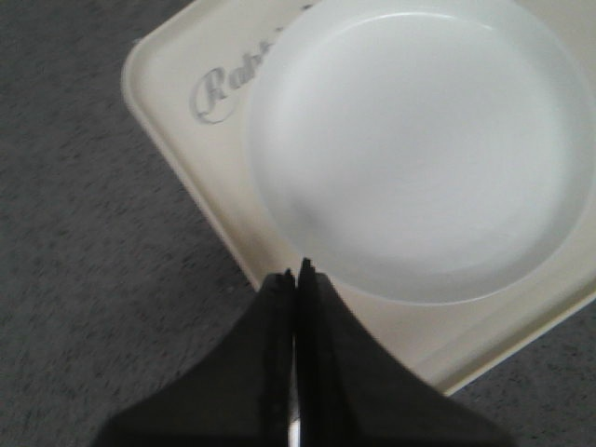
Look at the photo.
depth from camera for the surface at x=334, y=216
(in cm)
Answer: 25.9 centimetres
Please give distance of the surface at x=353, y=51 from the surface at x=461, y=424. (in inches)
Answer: 9.7 inches
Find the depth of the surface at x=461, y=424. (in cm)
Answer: 6.0 centimetres
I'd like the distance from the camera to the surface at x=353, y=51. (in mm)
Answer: 275 millimetres
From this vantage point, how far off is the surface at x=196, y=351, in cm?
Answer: 26.0 centimetres
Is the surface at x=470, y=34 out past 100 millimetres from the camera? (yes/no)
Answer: Yes
